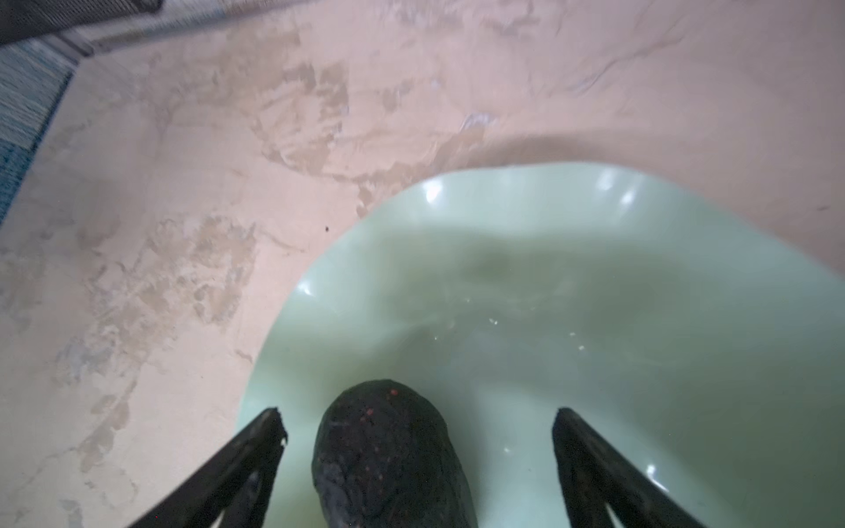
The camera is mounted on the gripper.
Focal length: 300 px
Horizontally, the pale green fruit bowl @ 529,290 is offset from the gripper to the right.
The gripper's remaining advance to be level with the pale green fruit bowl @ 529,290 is 5.8 cm.
